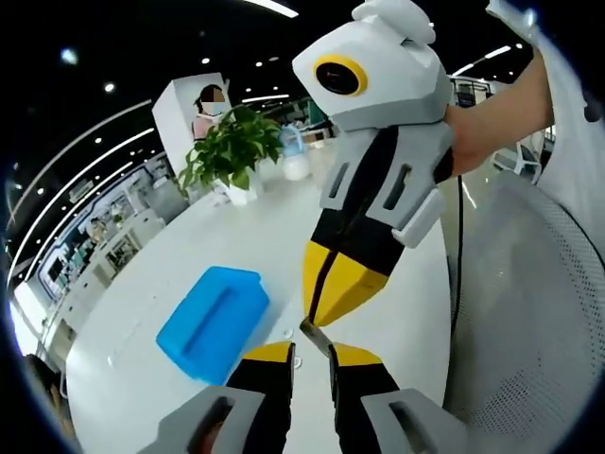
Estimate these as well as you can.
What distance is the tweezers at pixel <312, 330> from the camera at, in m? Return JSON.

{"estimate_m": 0.116}

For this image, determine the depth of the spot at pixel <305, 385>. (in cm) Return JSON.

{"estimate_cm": 17.9}

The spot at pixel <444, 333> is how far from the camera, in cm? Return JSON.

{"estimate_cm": 17.7}

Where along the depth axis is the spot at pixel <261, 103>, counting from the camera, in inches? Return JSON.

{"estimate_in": 183.2}

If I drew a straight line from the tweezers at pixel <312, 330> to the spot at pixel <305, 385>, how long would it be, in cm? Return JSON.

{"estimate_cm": 11.8}

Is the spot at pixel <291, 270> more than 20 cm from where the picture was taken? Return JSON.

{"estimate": true}

